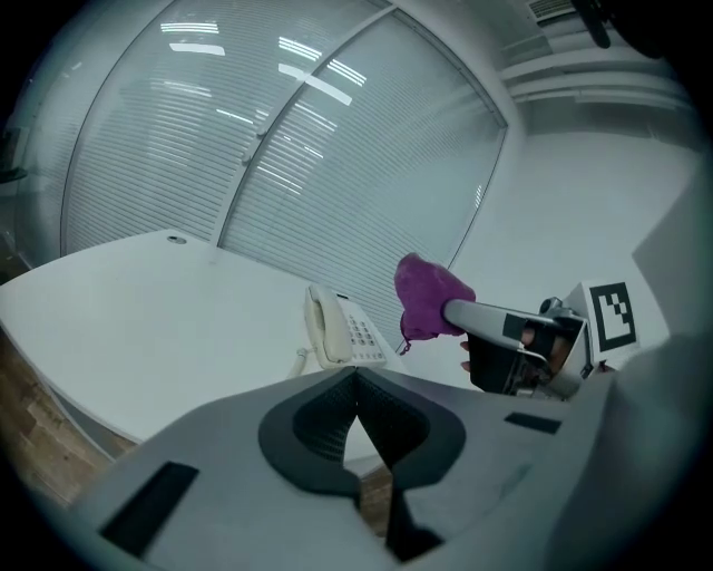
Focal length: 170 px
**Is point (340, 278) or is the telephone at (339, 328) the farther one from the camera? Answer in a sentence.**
Comparing the telephone at (339, 328) and point (340, 278), the more distant object is point (340, 278).

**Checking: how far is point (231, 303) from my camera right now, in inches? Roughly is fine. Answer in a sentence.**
In this image, the depth of point (231, 303) is roughly 12 in.

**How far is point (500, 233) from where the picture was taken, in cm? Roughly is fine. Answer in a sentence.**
In camera coordinates, point (500, 233) has a depth of 77 cm.

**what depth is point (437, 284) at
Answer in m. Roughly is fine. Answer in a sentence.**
The distance between the lens and point (437, 284) is 0.16 m.

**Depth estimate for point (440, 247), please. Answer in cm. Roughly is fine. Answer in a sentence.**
Measured from the camera, point (440, 247) is 88 cm away.

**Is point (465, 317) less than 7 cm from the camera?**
no

